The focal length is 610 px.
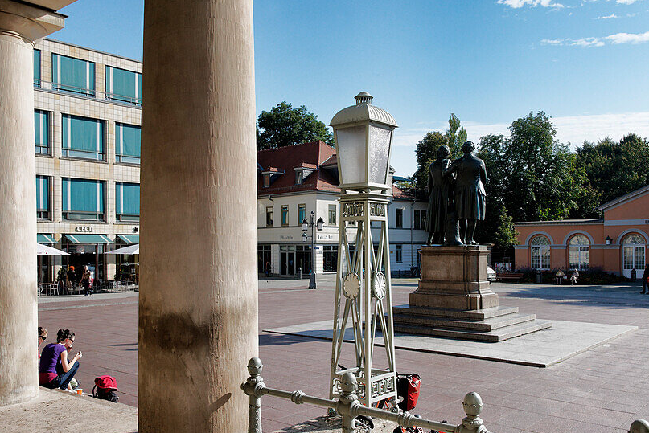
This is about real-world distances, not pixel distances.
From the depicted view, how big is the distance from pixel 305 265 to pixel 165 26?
1633 inches

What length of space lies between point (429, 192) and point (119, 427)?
11.4 metres

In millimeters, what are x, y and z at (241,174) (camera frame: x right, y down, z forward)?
(-536, -272, 3960)

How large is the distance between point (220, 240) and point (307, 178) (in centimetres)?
4251

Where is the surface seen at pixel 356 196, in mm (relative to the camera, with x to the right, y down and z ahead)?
(288, -180, 5430)

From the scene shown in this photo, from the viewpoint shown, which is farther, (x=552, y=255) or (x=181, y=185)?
(x=552, y=255)

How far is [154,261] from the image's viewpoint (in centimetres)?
388

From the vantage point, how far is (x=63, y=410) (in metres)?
6.08

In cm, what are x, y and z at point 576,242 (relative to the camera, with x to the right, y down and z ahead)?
(1717, 175, 4126)

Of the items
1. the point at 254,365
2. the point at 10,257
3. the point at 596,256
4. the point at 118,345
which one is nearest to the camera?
the point at 254,365

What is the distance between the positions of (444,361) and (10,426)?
720 centimetres

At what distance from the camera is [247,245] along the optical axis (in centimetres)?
401

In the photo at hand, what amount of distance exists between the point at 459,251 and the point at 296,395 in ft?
36.6

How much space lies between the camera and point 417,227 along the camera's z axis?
2105 inches

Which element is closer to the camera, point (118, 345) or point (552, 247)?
point (118, 345)

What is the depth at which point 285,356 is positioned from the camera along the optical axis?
11.4 meters

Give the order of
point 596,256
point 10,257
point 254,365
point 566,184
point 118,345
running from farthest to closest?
point 566,184, point 596,256, point 118,345, point 10,257, point 254,365

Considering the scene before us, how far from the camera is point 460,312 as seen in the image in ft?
44.6

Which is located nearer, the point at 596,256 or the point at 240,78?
the point at 240,78

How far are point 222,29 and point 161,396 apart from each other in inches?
92.4

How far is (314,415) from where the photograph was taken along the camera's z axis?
7.07 m

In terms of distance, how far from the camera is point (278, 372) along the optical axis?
32.7 feet

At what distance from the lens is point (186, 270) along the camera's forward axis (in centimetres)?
380
